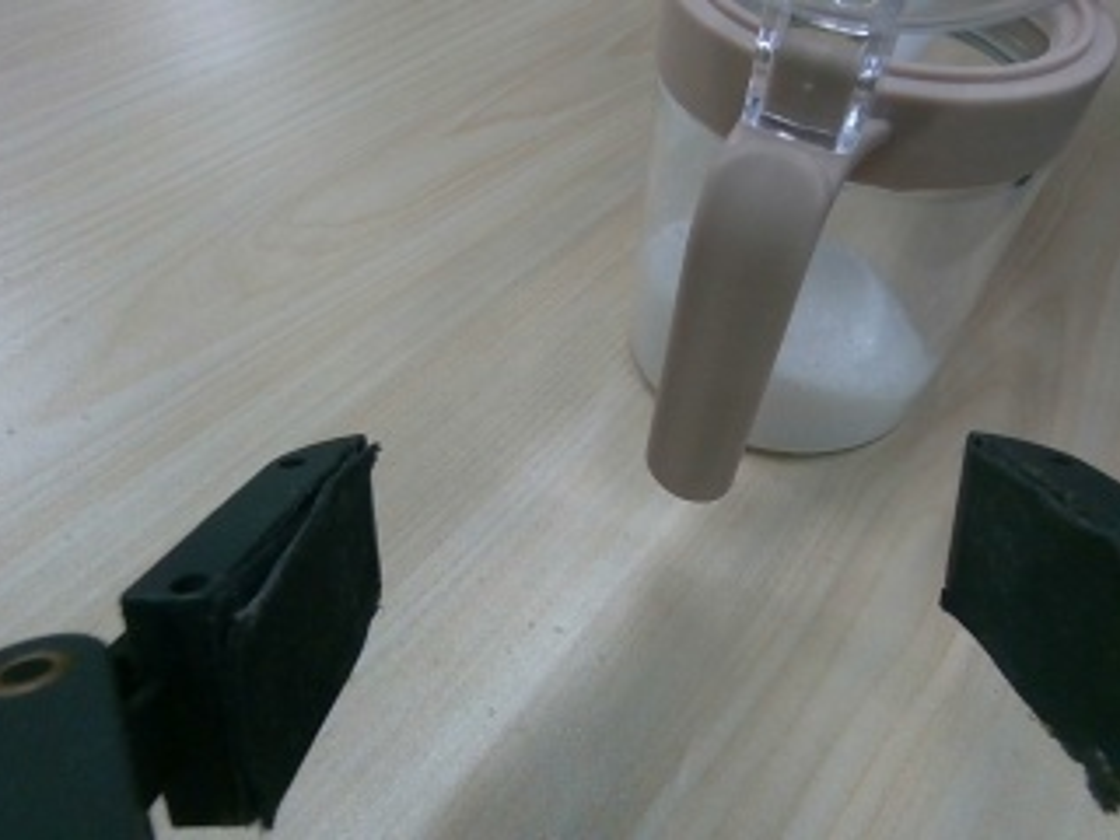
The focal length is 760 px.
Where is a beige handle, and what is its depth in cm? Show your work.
Location: (768, 197)
Edges: (684, 276), (787, 320)
Apparent size = √((787 - 684)² + (320 - 276)²) = 112 px
Actual size ≈ 1.7 cm
Depth = focal length × actual size / apparent size = 760 × 1.7 / 112 = 11.5 cm
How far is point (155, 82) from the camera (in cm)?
27.8
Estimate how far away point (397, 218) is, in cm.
23.4
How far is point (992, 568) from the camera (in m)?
0.088
